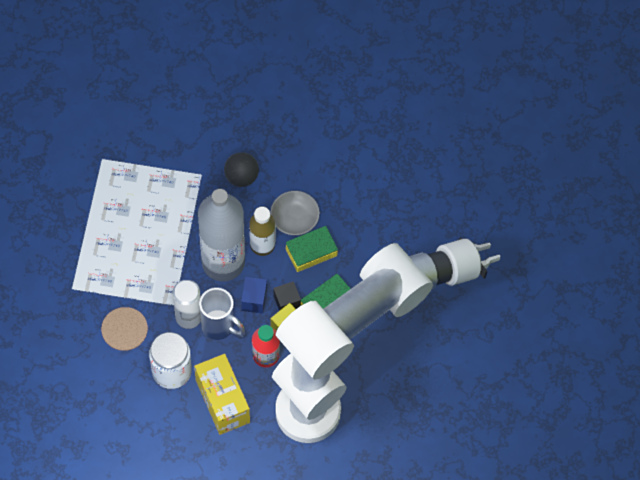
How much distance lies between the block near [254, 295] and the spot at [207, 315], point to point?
approx. 0.13 m
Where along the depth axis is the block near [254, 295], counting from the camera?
approx. 4.30 m
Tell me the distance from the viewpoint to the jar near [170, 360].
approx. 4.17 m
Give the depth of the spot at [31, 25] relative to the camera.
approx. 4.60 m
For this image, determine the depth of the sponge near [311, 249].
approx. 4.36 m
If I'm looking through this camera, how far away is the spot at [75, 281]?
approx. 4.36 m
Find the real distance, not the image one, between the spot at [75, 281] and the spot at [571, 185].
approx. 1.04 m
